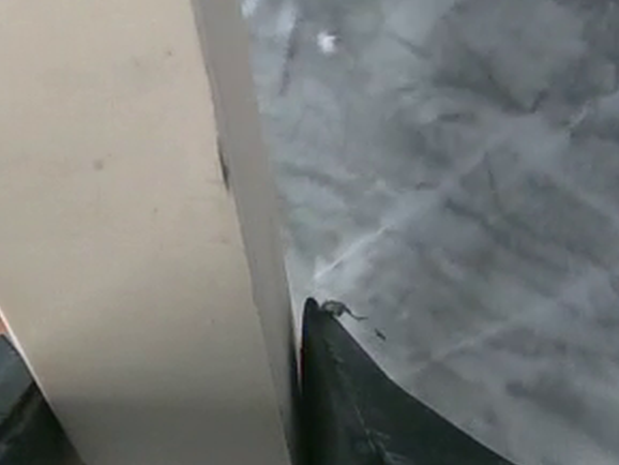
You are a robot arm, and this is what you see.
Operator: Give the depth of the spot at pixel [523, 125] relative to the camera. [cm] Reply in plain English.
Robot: The camera sees the spot at pixel [523, 125] at a depth of 14.3 centimeters.
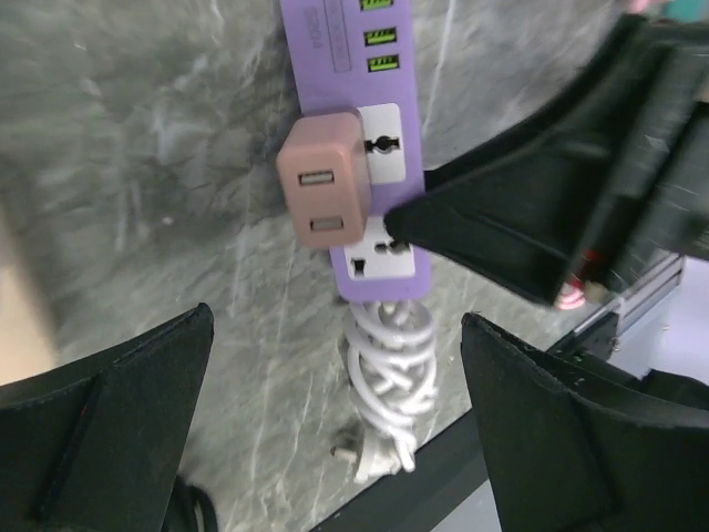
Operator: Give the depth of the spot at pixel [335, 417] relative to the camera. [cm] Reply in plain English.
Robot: The camera sees the spot at pixel [335, 417] at a depth of 29.2 centimeters.
